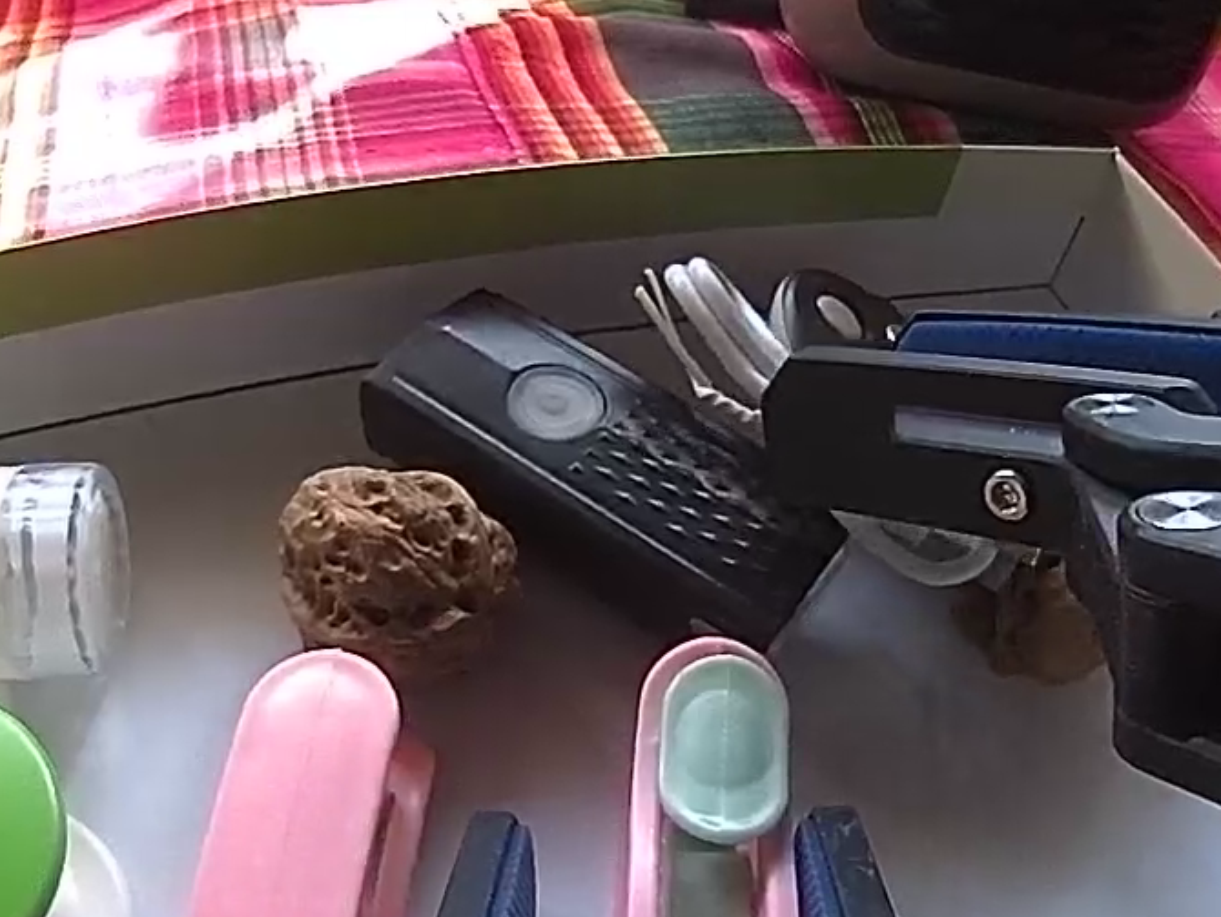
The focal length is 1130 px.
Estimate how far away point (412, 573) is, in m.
0.123
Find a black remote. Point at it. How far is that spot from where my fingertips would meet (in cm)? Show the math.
Where the fingertips would meet: at (655, 850), depth ≈ 13.1 cm
Black remote: at (602, 474), depth ≈ 14.1 cm
Ahead = object depth - fingertip depth = 14.1 - 13.1 = 1.0 cm
Right of the fingertips ≈ -0.7 cm
Down from the fingertips ≈ -4.5 cm
Straight-line distance = √(ahead² + right² + down²) = √(1.0² + (-0.7)² + (-4.5)²) = 4.7 cm
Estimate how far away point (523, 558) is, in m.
0.158
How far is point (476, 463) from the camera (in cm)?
14.3
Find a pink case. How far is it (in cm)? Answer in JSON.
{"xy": [318, 812], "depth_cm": 10.7}
